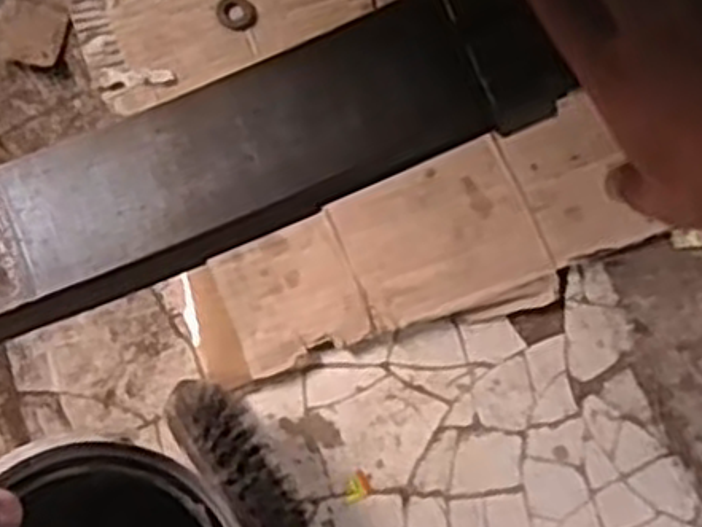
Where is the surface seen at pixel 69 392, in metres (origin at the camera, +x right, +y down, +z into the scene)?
(-0.178, 0.082, 0.674)

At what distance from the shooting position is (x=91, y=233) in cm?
44.3

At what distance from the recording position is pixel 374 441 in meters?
0.69

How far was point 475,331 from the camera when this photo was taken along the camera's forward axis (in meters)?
0.72

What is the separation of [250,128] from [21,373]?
11.87 inches

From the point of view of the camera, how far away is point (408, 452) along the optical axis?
2.252ft

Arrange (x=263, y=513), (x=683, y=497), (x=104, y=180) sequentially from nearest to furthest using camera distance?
(x=104, y=180)
(x=263, y=513)
(x=683, y=497)

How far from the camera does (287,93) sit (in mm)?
460

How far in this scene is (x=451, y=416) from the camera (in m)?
0.70

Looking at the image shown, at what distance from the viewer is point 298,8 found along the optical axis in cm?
76.9

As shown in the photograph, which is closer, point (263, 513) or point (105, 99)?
point (263, 513)

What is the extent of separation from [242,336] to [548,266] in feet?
0.70

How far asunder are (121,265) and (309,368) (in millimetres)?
269

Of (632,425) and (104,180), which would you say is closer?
(104,180)

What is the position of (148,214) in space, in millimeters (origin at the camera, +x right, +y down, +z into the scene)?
(-84, -21, 447)

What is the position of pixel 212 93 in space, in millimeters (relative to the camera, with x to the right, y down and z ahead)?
(-60, -73, 463)

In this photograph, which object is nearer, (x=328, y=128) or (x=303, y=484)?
(x=328, y=128)

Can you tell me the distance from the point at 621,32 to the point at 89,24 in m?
0.43

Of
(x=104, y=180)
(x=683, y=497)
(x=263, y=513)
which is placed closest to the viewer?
(x=104, y=180)

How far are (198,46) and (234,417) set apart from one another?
263 millimetres

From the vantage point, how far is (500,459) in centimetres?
69.2

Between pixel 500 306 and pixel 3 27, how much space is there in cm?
39.1

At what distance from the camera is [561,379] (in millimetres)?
721
